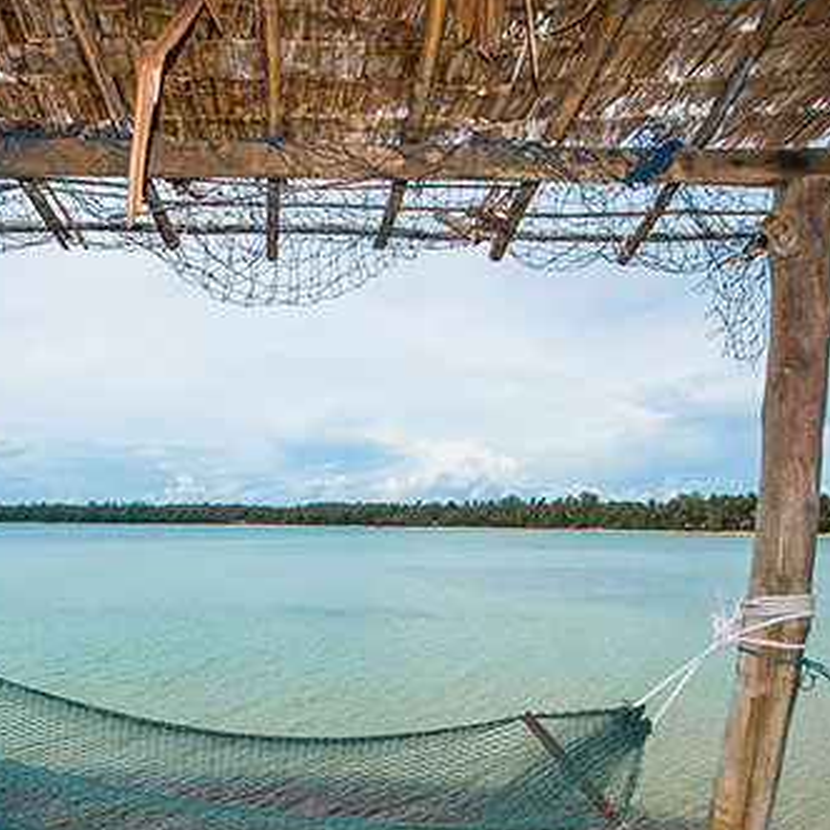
<question>What length does the rope tie seen at [736, 636] have (metres)? Number only.</question>
<answer>0.46</answer>
<question>Compute the depth of the rope tie seen at [736, 636] in camera coordinates. Give it in metres. Number only.</question>
<answer>2.26</answer>
<question>Distance of the rough timber log seen at [251, 166] from the lens (metres)? Number only.</question>
<answer>2.37</answer>
